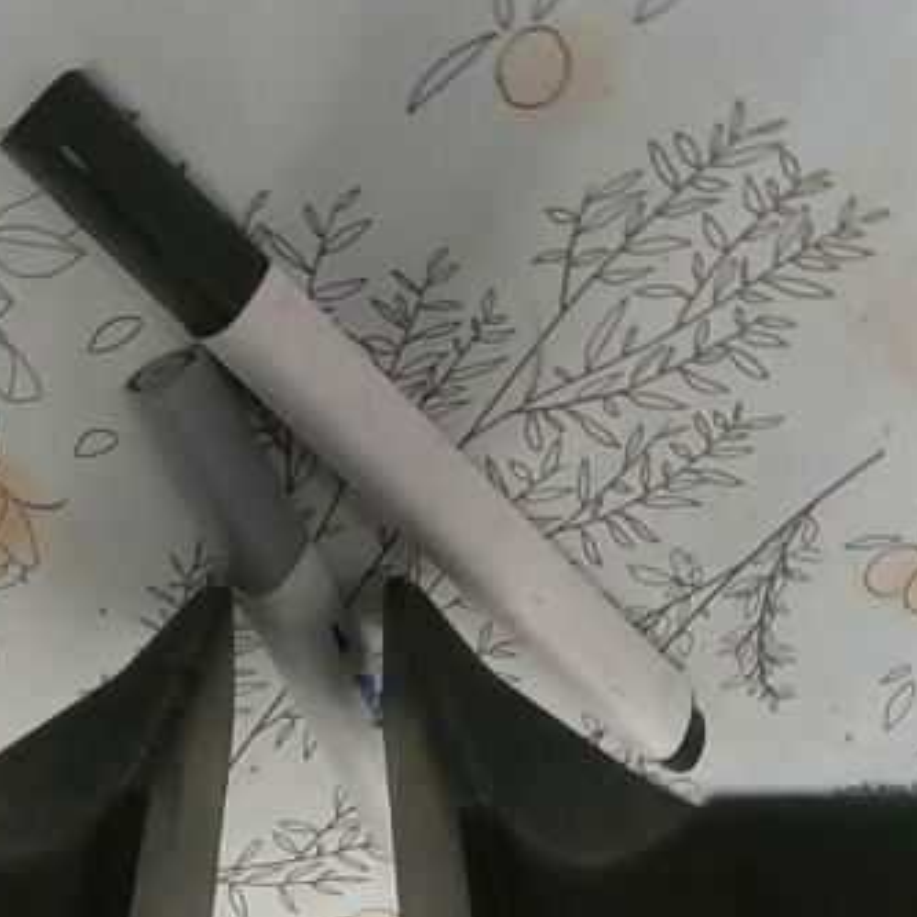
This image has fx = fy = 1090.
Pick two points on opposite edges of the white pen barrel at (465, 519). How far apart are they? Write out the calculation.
Real size ≈ 1.2 cm
Edges: (429, 555), (494, 491)
Size in the image = √((494 − 429)² + (555 − 491)²) = 91 px
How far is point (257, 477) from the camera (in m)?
0.14
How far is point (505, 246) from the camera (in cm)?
12.6
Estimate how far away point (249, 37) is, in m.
0.12
